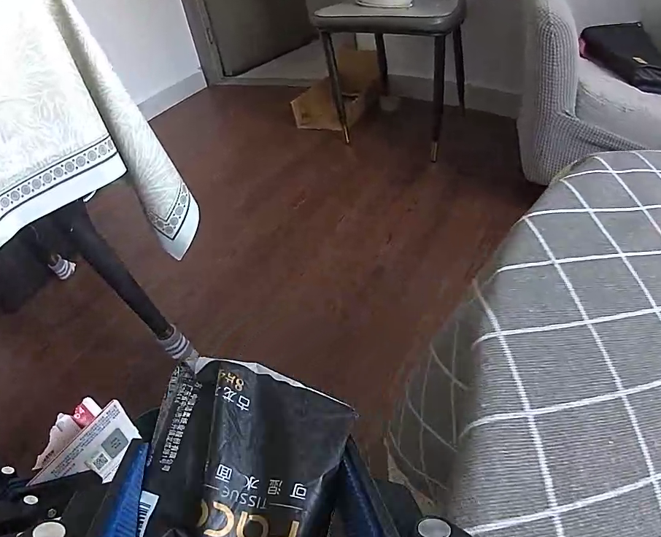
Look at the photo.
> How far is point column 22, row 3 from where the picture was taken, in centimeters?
31.8
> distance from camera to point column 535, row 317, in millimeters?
156
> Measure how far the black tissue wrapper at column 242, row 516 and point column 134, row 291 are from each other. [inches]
25.6
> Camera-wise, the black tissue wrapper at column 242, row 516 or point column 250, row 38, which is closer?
black tissue wrapper at column 242, row 516
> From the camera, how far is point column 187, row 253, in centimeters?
106.4
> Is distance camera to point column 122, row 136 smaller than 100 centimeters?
yes
